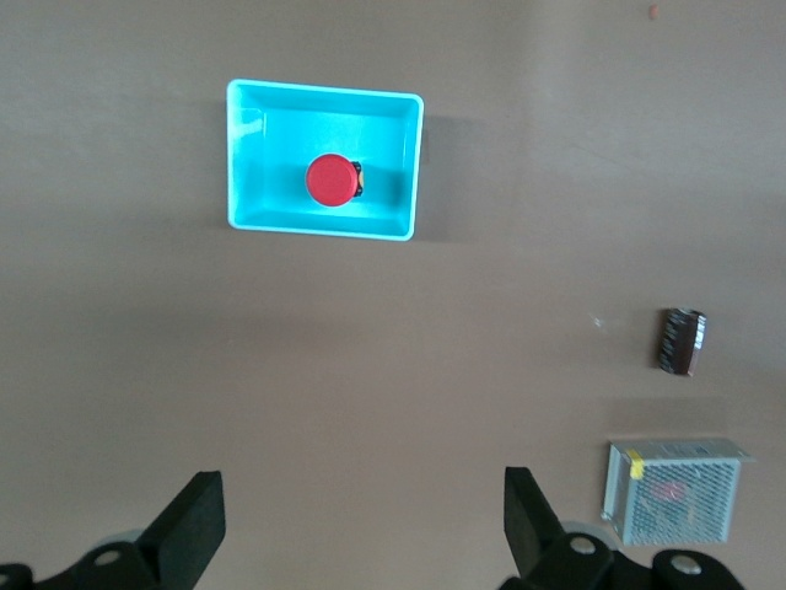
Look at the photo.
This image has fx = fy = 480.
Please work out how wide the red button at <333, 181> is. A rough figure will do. Probably around 0.04 m.
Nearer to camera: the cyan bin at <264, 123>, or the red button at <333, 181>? Looks like the red button.
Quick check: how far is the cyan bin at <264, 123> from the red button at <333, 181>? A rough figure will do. I get 0.11 m.
